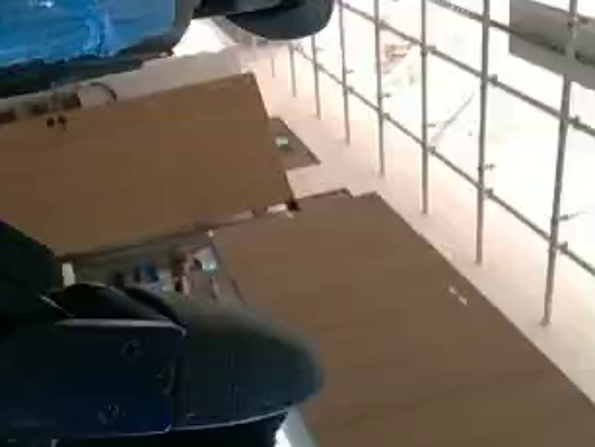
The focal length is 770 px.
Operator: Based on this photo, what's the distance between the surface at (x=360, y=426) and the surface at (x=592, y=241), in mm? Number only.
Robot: 1340
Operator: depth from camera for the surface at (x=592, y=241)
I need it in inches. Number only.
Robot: 124.3
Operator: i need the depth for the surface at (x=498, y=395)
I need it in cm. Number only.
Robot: 245.8
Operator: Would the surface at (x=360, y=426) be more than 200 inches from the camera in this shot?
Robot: No
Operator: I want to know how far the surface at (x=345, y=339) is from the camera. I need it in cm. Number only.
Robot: 272.0
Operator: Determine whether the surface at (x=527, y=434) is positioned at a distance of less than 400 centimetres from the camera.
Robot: Yes
